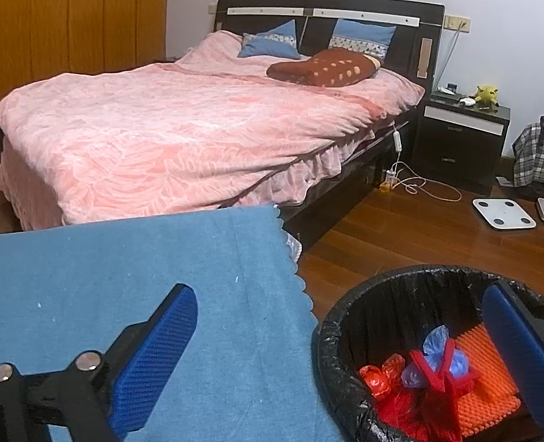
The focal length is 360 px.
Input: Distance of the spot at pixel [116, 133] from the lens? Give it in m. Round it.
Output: 0.86
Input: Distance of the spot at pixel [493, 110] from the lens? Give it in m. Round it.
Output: 1.61
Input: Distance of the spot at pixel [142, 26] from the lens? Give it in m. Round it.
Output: 3.06
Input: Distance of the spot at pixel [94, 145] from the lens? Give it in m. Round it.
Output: 0.80
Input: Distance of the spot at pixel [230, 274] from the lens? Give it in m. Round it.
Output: 0.51
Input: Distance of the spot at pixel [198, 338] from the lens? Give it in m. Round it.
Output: 0.41
